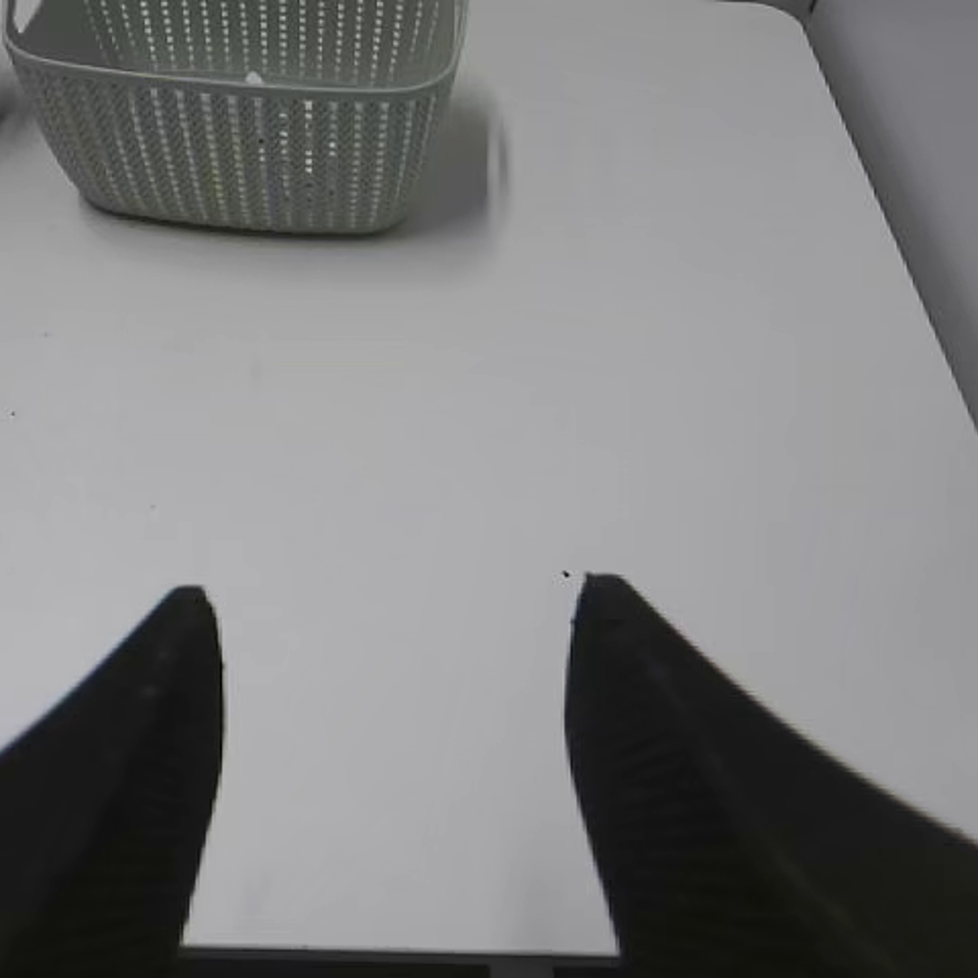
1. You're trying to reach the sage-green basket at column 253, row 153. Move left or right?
Left
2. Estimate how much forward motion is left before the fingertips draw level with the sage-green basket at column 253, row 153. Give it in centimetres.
Around 35.7 centimetres
